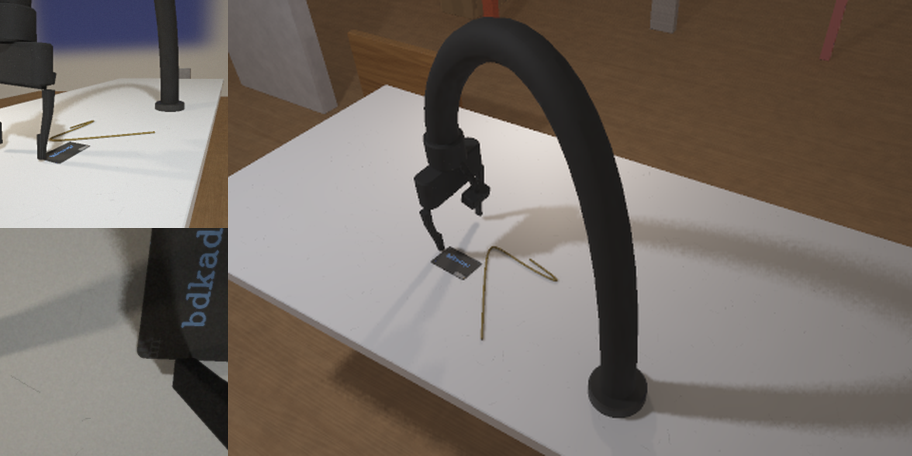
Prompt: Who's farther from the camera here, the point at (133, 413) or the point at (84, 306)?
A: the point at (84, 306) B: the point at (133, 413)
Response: B

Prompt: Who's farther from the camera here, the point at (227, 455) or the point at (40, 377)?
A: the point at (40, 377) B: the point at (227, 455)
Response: B

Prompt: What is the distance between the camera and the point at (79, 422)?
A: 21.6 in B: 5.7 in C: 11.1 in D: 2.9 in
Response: B

